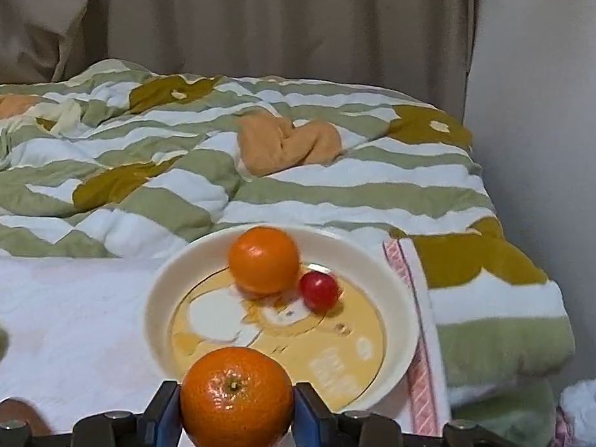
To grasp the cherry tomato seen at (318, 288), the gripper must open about 32 mm.
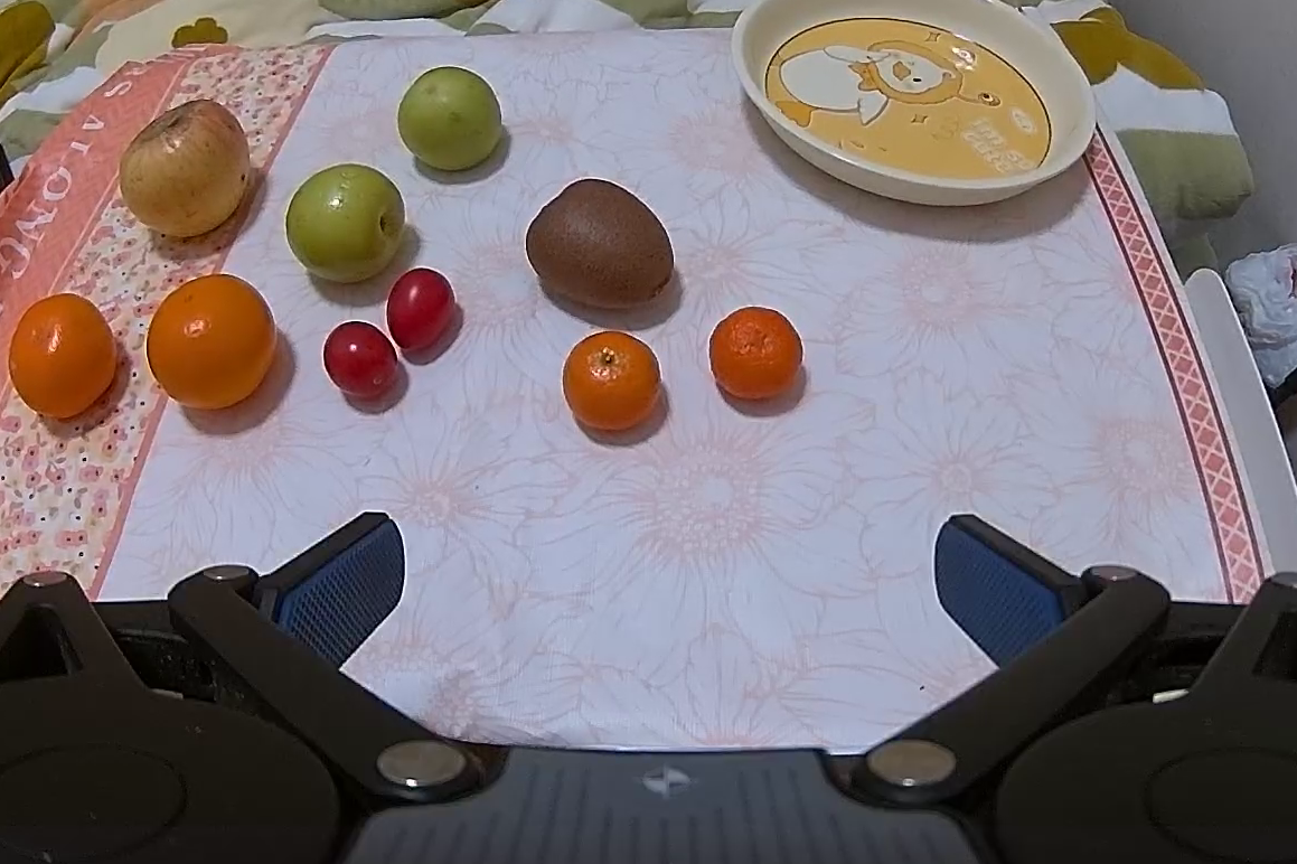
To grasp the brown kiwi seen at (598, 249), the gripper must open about 53 mm.
